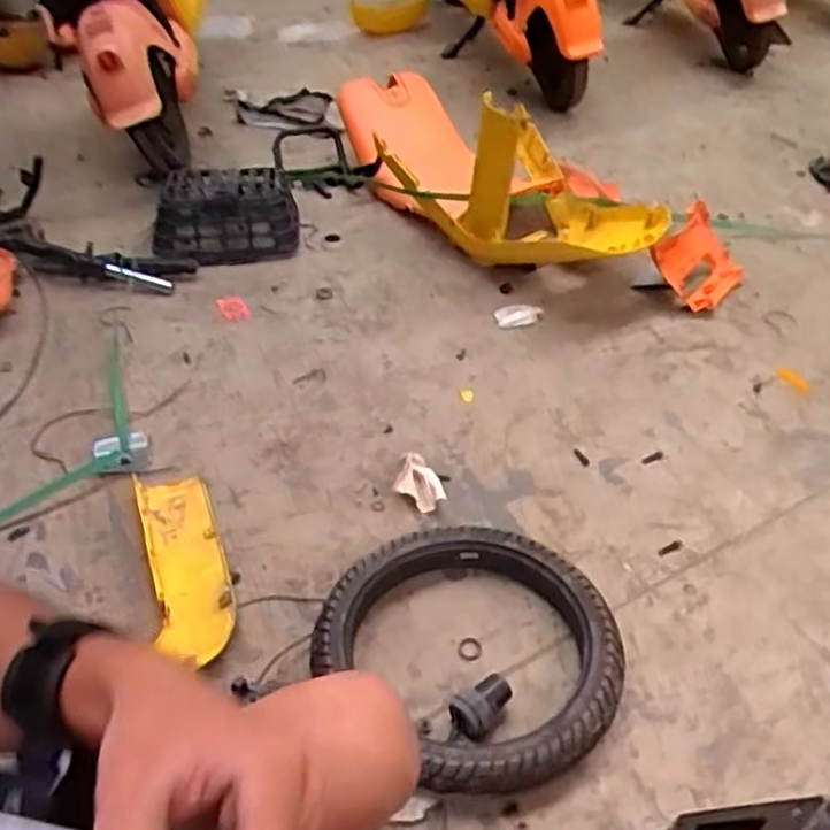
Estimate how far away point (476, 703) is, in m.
0.929
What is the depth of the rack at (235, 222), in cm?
167.9
